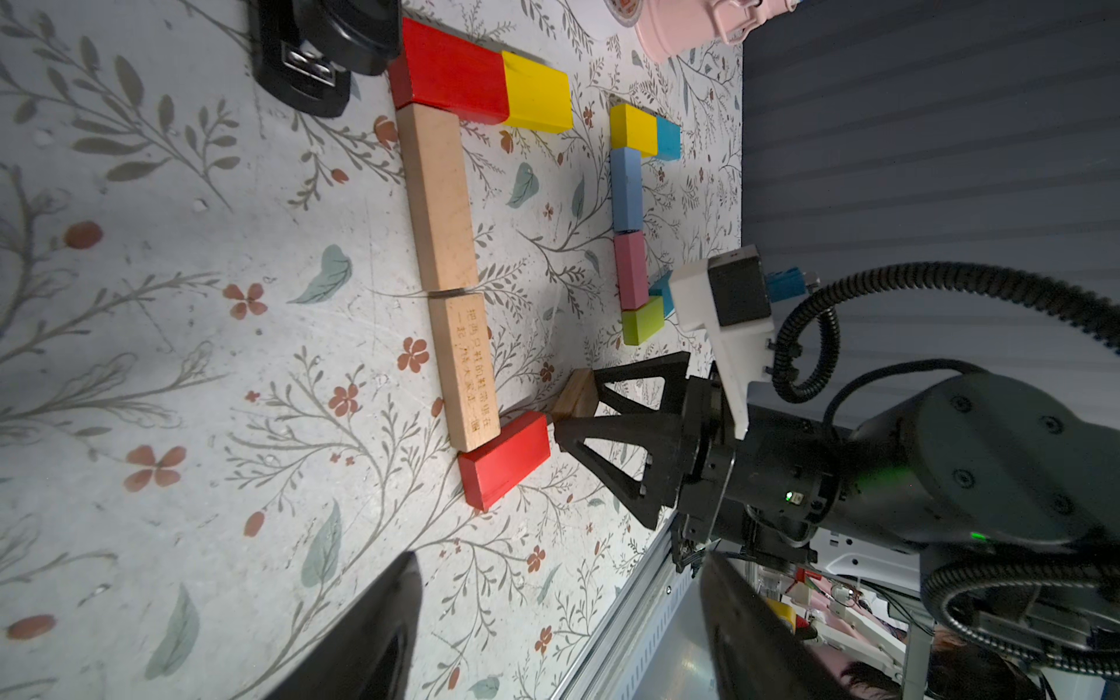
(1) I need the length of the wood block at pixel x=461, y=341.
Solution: approximately 2.9 inches
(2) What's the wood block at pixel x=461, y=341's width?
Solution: approximately 1.1 inches
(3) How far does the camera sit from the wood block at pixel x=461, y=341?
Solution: approximately 7.6 inches
